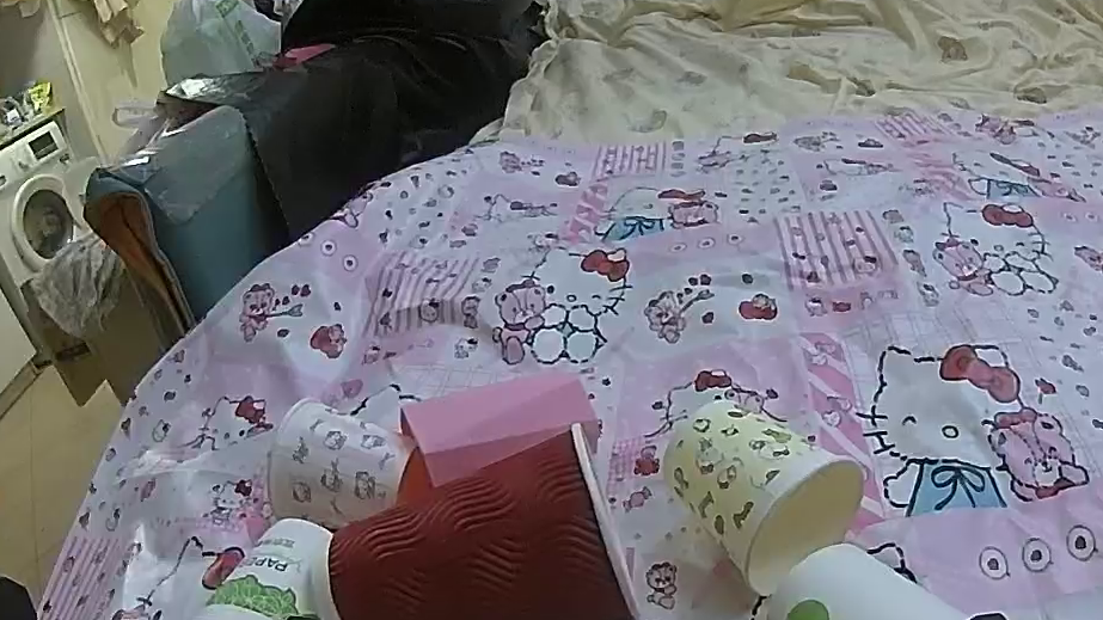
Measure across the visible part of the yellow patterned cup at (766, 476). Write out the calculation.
Real size ≈ 5.6 cm
Edges: (705, 526), (810, 441)
Apparent size = √((810 - 705)² + (526 - 441)²) = 135 px
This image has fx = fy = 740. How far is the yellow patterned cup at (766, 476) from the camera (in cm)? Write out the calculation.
Distance = focal length × real size / apparent size = 740 × 5.6 / 135 = 30.7 cm
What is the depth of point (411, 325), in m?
0.54
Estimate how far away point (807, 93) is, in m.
0.92
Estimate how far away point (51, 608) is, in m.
0.36
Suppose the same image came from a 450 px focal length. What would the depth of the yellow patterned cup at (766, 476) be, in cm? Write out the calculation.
Distance = focal length × real size / apparent size = 450 × 5.6 / 135 = 18.7 cm
